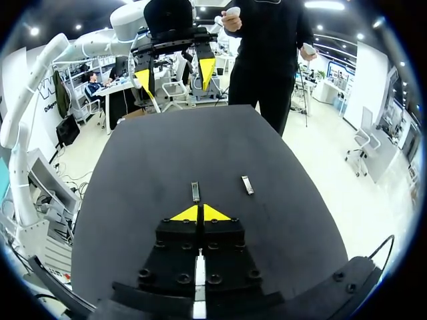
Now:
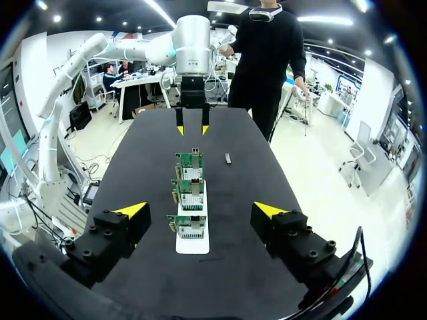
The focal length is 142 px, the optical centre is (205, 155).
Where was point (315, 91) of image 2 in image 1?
[311, 79]
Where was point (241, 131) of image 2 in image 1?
[255, 136]
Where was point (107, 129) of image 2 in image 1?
[96, 141]
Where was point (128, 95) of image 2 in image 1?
[114, 103]
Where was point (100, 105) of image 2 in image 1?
[87, 116]
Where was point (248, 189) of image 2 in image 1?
[283, 231]
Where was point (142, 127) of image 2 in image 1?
[120, 143]
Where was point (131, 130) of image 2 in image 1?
[106, 149]
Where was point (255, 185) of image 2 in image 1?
[292, 222]
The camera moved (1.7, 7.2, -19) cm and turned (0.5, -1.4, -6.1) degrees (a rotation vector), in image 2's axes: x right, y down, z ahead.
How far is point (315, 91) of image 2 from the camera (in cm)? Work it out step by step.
Match in image 1: (311, 79)
Lens distortion: too large to triangulate
Depth by eye ≈ 199.3 cm
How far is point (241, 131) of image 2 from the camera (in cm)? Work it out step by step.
Match in image 1: (255, 136)
Lens distortion: small
Corrected for the turn = (255, 136) rotated by (-0.5, 1.4, 6.1) degrees = (261, 143)
Disparity in x = 261 - 241 = 20 px
Pixels from centre = 261 - 205 = 56 px
Depth = (focal length · move right - pixels from centre · move ahead) / disparity = (142 · 1.7 - 56 · (-19)) / 20 = (241.4 - (-1064)) / 20 = 1305.4 / 20 = 65.3 cm
